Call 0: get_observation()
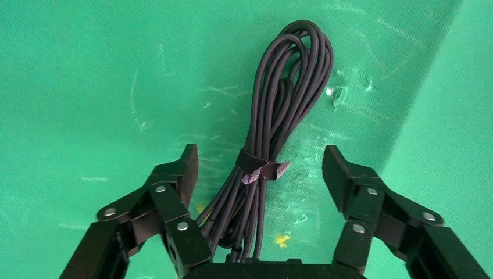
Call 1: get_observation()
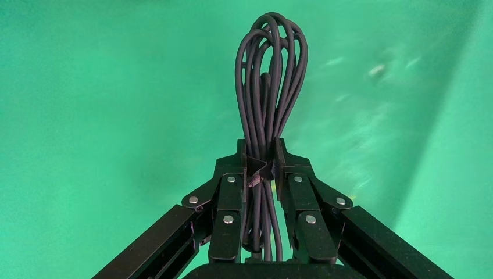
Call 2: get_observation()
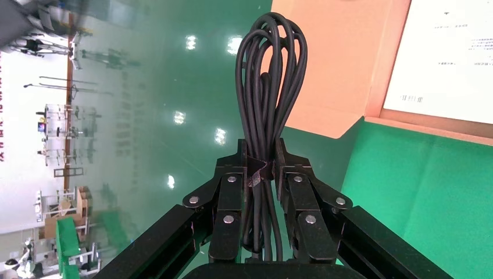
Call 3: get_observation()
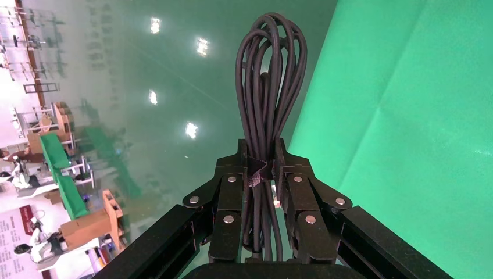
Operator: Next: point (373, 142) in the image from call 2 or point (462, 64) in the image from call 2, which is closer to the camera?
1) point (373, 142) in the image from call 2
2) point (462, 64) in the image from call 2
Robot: 2)
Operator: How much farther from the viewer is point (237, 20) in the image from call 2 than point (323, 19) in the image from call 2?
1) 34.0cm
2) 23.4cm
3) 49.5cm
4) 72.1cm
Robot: 2)
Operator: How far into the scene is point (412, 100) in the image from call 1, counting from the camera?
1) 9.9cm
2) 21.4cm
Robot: 2)
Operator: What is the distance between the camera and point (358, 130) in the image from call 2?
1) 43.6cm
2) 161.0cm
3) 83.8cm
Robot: 1)
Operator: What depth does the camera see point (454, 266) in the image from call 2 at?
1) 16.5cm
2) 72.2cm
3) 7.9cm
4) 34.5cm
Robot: 4)
